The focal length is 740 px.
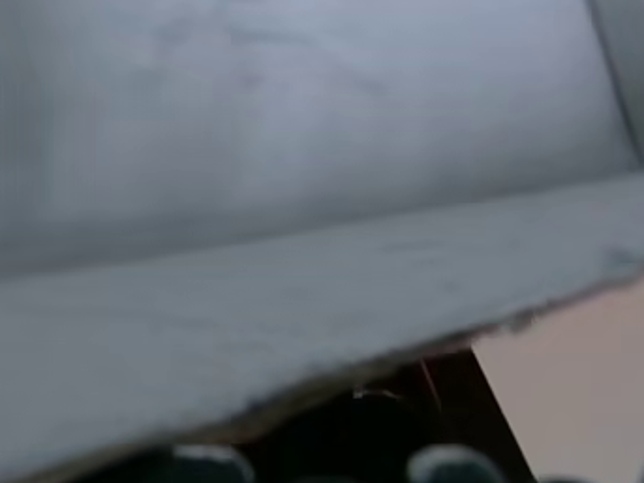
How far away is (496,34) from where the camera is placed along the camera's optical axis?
0.502 ft

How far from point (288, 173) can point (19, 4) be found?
5.4cm

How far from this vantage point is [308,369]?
0.250 ft

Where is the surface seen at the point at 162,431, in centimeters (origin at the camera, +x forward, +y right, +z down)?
(6.6, -1.4, 1.7)

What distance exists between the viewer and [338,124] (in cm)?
13.1

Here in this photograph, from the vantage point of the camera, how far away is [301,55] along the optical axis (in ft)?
0.436

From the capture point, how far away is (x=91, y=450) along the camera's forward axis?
0.207 ft

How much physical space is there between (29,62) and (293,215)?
51mm

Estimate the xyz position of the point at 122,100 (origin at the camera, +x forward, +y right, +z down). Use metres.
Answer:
(0.121, -0.033, -0.024)

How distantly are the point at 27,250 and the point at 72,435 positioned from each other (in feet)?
0.170

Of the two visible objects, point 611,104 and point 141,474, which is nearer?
point 141,474

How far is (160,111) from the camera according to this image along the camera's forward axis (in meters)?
0.122

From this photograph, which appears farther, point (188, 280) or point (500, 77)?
point (500, 77)

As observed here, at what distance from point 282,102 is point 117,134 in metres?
0.029

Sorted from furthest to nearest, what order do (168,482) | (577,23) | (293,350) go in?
1. (577,23)
2. (293,350)
3. (168,482)

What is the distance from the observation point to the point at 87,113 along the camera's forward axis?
0.119 m

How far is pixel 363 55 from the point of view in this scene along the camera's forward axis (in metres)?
0.138

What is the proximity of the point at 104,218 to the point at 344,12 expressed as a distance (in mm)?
61

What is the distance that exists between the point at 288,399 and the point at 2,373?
0.030m

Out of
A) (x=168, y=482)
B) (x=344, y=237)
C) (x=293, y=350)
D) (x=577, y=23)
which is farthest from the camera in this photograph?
(x=577, y=23)

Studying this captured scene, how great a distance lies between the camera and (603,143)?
15.3cm

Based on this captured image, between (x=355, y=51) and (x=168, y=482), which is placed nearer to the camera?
(x=168, y=482)

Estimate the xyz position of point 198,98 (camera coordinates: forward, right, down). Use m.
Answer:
(0.125, -0.021, -0.025)
